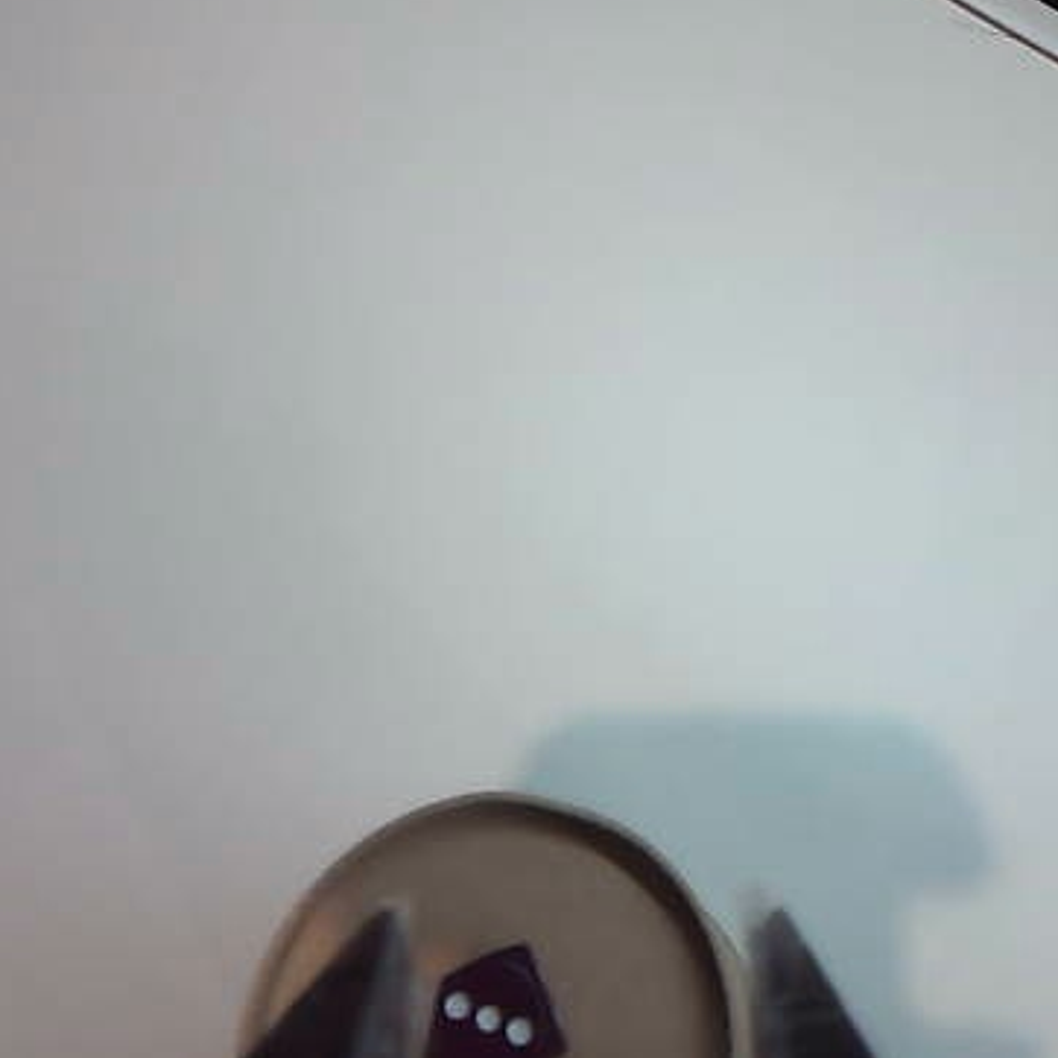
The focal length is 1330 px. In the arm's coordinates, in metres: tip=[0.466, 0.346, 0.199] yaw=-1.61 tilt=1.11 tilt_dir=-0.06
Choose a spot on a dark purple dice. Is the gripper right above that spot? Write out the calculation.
Dark purple dice: at (492, 1018)
Going straight down, the gripper lands at: (595, 1022)
Gap right in the image ~ -0.011 m
Gap up in the image ~ -0.001 m
Image right, in the arm's axes = (cos(yaw), sin(yaw)) = (cos(-1.61), sin(-1.61)) = (-0.039, -0.999)
Image up, in the arm's axes = (-sin(yaw), cos(yaw)) = (0.999, -0.039)
Move = gap right * image right + gap up * image up = -0.011 * (-0.039, -0.999) + (-0.001) * (0.999, -0.039) = (-0.001, 0.011) m
Goal = tip + move = (0.466, 0.346) + (-0.001, 0.011) = (0.465, 0.357) m
Distance to move = sqrt((-0.001)**2 + 0.011**2) = 0.011 m
Lined up (within 0.02 m)? 0.011 < 0.02, so yes
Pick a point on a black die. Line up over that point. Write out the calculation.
Black die: at (498, 951)
Going straight down, the gripper lands at: (595, 1022)
Gap right in the image ~ -0.011 m
Gap up in the image ~ 0.006 m
Image right, in the arm's axes = (cos(yaw), sin(yaw)) = (cos(-1.61), sin(-1.61)) = (-0.039, -0.999)
Image up, in the arm's axes = (-sin(yaw), cos(yaw)) = (0.999, -0.039)
Move = gap right * image right + gap up * image up = -0.011 * (-0.039, -0.999) + 0.006 * (0.999, -0.039) = (0.006, 0.011) m
Goal = tip + move = (0.466, 0.346) + (0.006, 0.011) = (0.472, 0.357) m
Distance to move = sqrt(0.006**2 + 0.011**2) = 0.013 m
Lined up before moving (within 0.02 m)? 0.013 < 0.02, so yes
